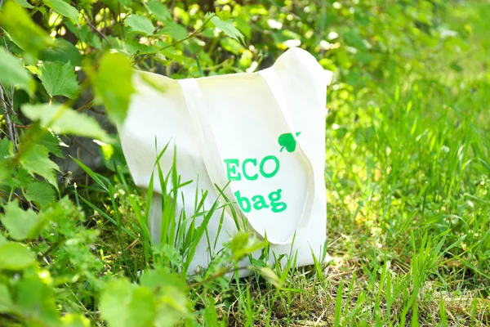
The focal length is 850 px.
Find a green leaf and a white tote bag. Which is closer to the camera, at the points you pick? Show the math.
Green leaf: pixel (64, 120), depth: about 104.1 cm
White tote bag: pixel (238, 151), depth: about 149.8 cm
Compare the depths: 104.1 < 149.8
Closer to the camera: green leaf
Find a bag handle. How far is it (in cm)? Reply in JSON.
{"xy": [215, 151], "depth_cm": 144.9}
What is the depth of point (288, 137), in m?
1.51
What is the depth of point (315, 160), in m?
1.54
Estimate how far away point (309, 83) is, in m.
1.51
